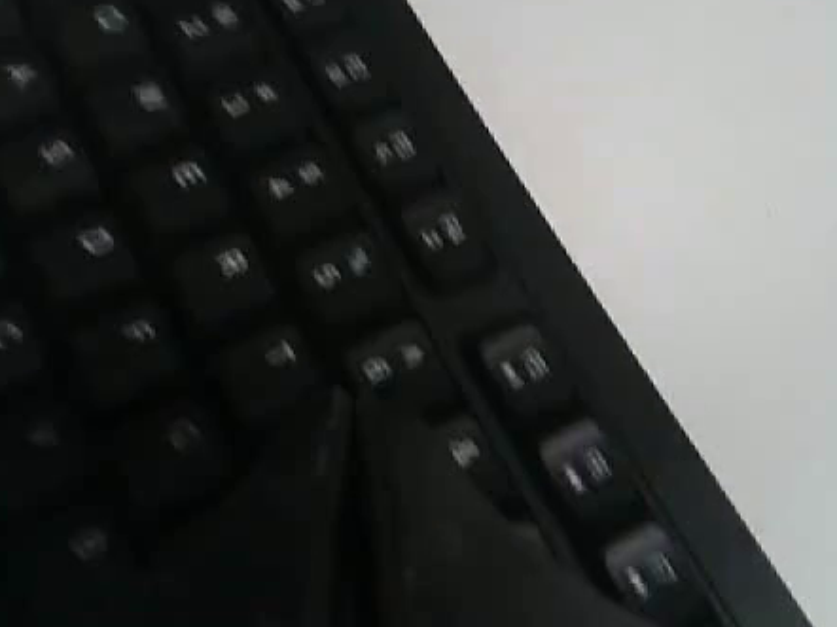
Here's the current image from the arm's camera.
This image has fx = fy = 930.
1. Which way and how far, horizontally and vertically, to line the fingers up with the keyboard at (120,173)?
Left 4.0 cm / up 2.7 cm
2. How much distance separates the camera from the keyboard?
About 16.5 cm
